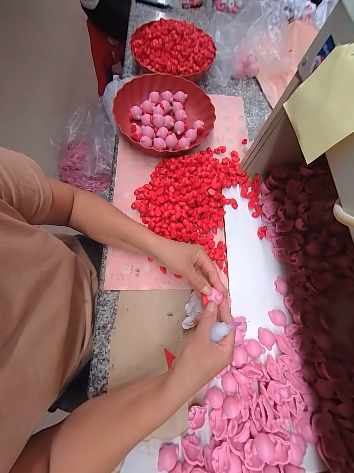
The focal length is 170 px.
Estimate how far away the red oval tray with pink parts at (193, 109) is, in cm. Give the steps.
Edge pixels: (112, 113), (215, 113)
True size: about 26.4 cm
Apparent size = 215 - 112 = 103 px
Distance from the camera = focal length * true size / apparent size = 170 * 26.4 / 103 = 43.6 cm
